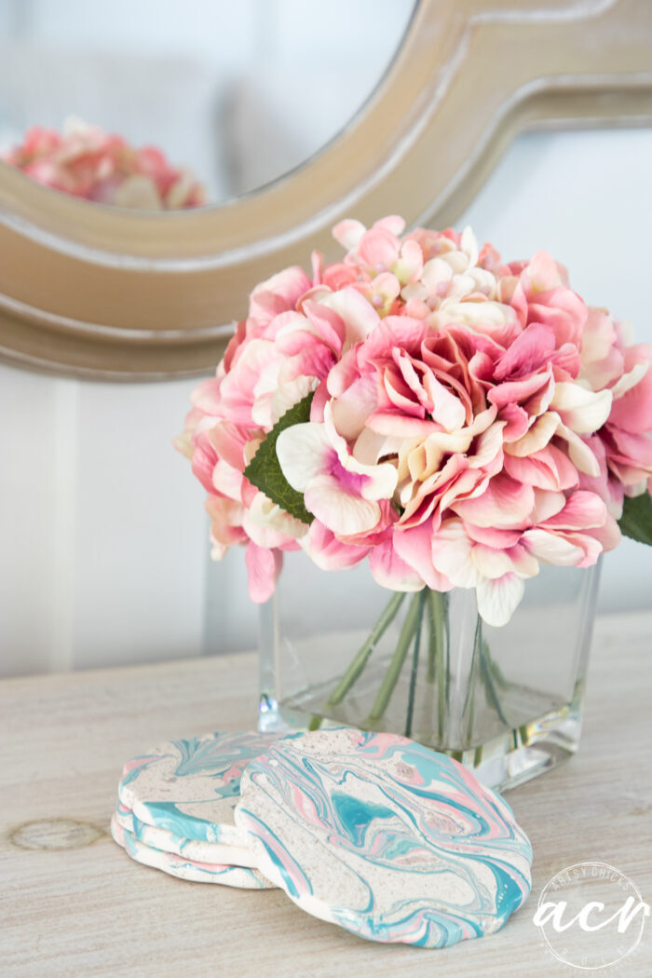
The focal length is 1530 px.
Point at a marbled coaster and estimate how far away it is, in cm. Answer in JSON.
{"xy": [386, 836], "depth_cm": 53.4}
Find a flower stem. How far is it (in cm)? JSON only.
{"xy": [438, 651], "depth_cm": 60.7}
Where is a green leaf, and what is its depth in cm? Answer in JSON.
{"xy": [272, 468], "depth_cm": 56.2}
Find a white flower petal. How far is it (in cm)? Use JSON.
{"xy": [340, 508], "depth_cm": 54.4}
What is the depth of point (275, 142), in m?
0.740
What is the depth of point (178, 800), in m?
0.551
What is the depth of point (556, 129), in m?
0.807
